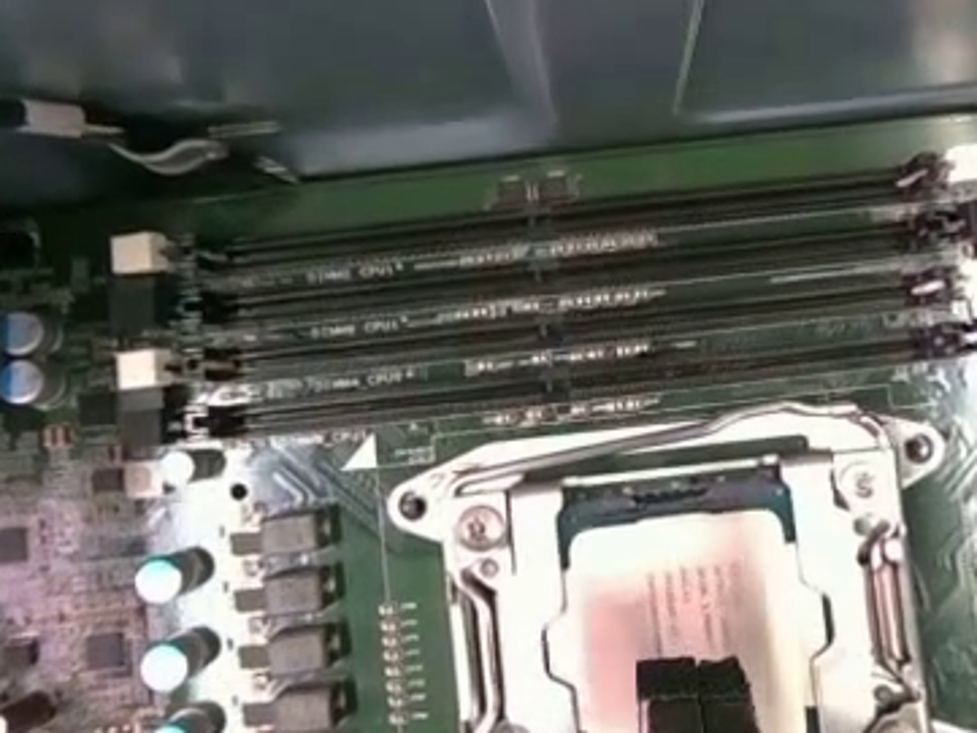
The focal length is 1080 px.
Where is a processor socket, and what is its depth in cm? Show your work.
Location: (740, 536)
Edges: (459, 652), (910, 591)
Size in the image = √((910 − 459)² + (652 − 591)²) = 455 px
Real size ≈ 8.1 cm
Depth = focal length × real size ÷ size in the image = 1080 × 8.1 ÷ 455 = 19.2 cm
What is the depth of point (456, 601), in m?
0.192
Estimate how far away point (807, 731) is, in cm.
18.7
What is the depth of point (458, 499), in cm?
19.4
